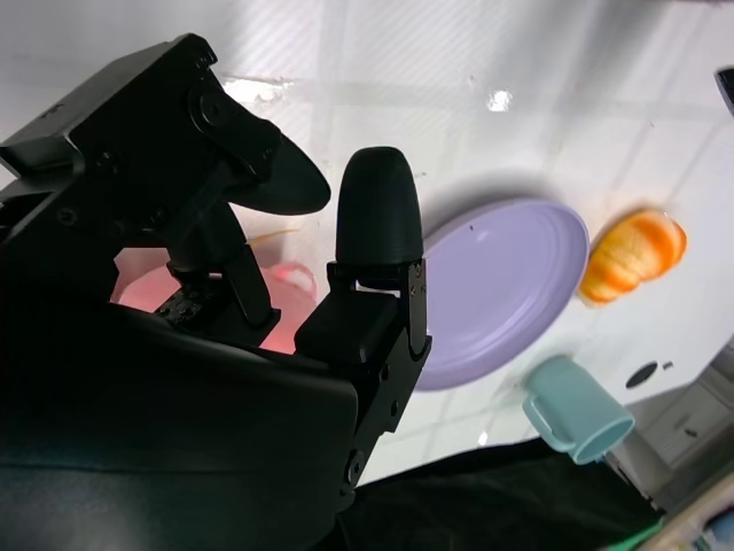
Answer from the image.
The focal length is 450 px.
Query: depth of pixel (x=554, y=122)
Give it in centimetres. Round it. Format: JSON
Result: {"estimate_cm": 31}
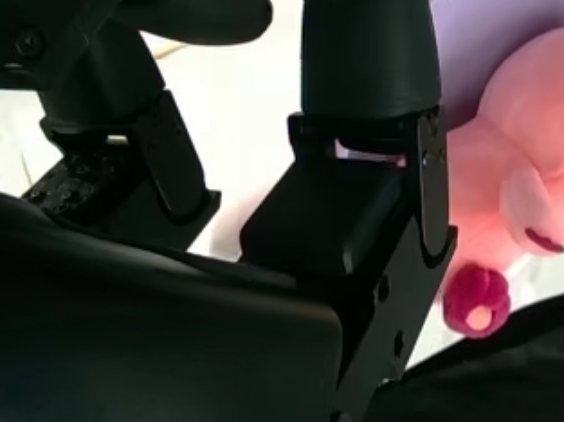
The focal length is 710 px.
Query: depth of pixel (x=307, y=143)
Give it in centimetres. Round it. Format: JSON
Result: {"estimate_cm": 13}
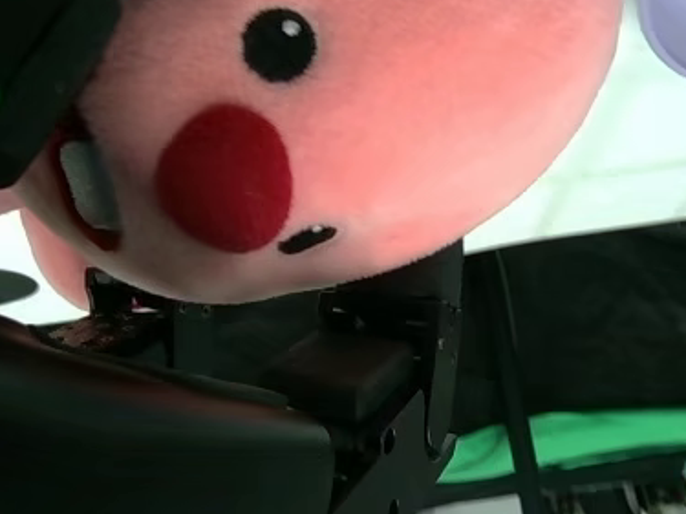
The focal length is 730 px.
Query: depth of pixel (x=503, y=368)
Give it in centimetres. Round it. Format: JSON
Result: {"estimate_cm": 77}
